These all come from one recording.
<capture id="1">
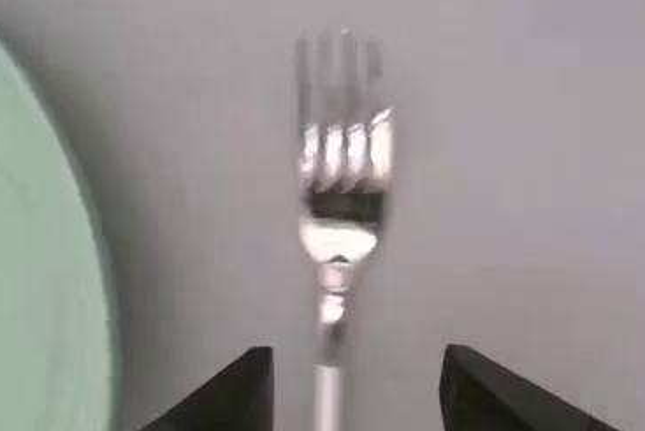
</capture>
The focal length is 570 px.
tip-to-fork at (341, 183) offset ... Left: 0 cm, then up: 2 cm, then forward: 7 cm
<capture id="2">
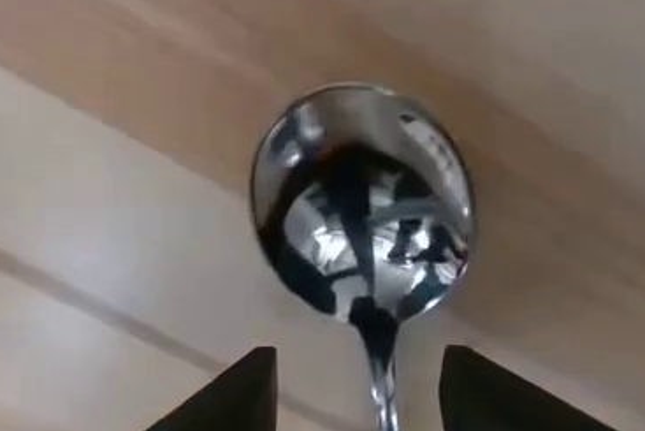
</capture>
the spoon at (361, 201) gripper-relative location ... Left: 0 cm, then up: 3 cm, then back: 0 cm
